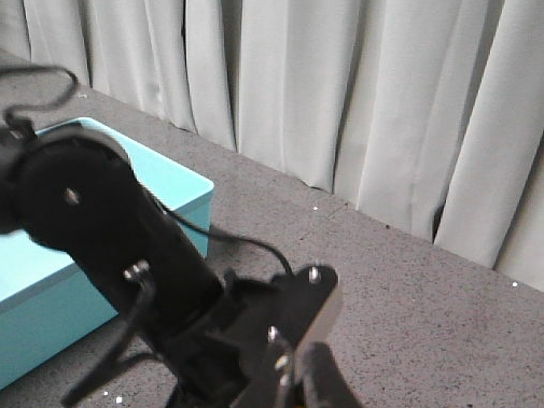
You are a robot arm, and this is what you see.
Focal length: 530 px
Distance of the blue box near (23,301) from the gripper fingertips? Roughly is fine. Say it as you would aloud.
Answer: thirty-eight centimetres
